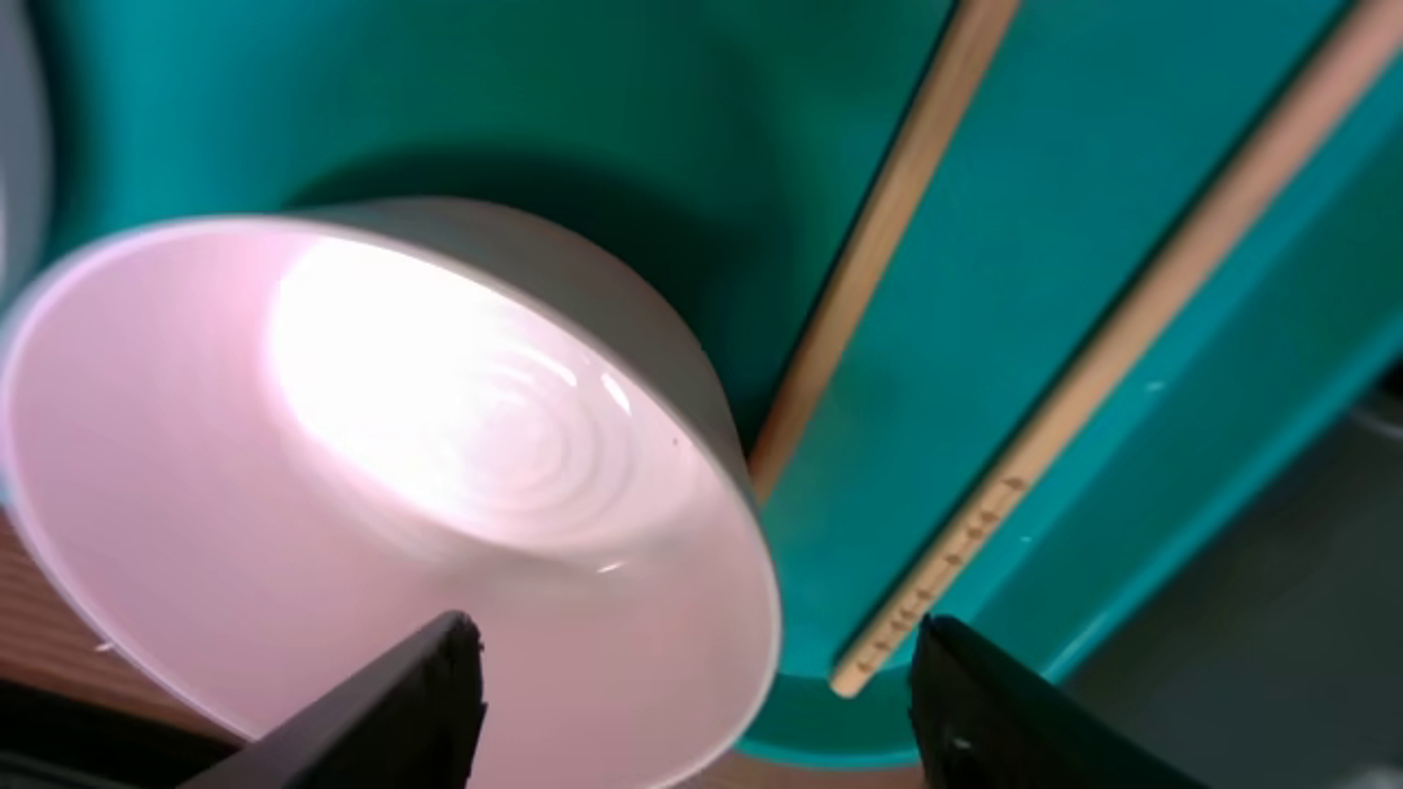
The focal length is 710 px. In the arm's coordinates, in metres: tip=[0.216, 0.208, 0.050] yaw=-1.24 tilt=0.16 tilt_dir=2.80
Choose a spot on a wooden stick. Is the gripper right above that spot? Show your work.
Wooden stick: at (1362, 47)
Where the gripper would land: (723, 416)
Gap right in the image ~ 0.088 m
Gap up in the image ~ 0.069 m
Image right, in the arm's axes = (cos(yaw), sin(yaw)) = (cos(-1.24), sin(-1.24)) = (0.325, -0.946)
Image up, in the arm's axes = (-sin(yaw), cos(yaw)) = (0.946, 0.325)
Move = gap right * image right + gap up * image up = 0.088 * (0.325, -0.946) + 0.069 * (0.946, 0.325) = (0.094, -0.061) m
New position = tip + move = (0.216, 0.208) + (0.094, -0.061) = (0.310, 0.147) m
Distance to move = sqrt(0.094**2 + (-0.061)**2) = 0.112 m
Lined up (within 0.02 m)? 0.112 >= 0.02, so no
